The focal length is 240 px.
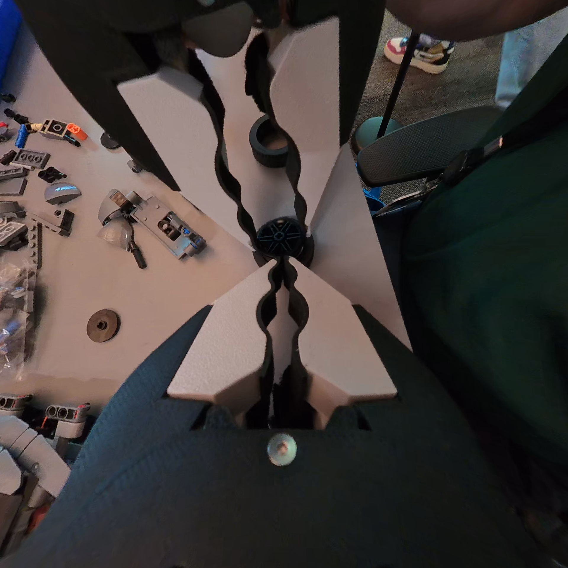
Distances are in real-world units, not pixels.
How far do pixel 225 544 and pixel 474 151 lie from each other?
11.19 inches

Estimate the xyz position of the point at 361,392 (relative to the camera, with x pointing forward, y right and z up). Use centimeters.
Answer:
(6.4, 2.1, -2.9)

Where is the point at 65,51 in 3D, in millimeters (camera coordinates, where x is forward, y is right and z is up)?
(65, -59, 63)

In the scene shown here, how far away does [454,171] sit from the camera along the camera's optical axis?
0.221 meters

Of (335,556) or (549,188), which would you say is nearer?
(335,556)

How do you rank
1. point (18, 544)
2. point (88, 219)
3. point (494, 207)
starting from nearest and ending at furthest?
point (18, 544) < point (494, 207) < point (88, 219)

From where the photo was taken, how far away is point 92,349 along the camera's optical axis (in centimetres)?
17.3

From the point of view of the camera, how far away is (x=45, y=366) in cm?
17.3

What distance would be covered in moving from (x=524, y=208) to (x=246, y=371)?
20.5 cm

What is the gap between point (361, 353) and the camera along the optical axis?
2.94 inches

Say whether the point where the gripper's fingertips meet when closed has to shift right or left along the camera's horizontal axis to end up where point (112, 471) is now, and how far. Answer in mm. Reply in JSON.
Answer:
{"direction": "left", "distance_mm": 35}

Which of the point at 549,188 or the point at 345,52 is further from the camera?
the point at 549,188

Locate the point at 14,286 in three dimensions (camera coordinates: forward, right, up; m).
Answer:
(0.178, -0.202, -0.002)

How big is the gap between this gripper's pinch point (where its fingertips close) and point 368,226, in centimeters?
7.1

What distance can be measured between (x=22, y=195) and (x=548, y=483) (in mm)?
582

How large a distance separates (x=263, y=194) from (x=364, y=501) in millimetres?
186

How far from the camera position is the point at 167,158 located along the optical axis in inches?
3.67

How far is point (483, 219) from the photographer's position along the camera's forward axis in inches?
7.28

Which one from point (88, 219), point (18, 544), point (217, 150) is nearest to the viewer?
point (217, 150)

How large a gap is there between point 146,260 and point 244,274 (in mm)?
80

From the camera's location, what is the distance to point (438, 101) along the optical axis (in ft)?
3.713

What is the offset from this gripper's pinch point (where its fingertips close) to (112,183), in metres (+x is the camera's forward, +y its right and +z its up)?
(0.055, -0.149, 0.072)

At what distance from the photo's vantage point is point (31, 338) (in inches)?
7.05

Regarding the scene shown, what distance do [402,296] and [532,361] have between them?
0.142m

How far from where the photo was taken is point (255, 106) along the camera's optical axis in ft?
0.696

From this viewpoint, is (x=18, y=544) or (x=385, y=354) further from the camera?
(x=18, y=544)

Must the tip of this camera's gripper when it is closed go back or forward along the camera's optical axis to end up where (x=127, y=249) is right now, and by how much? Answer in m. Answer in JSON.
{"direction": "forward", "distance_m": 0.035}
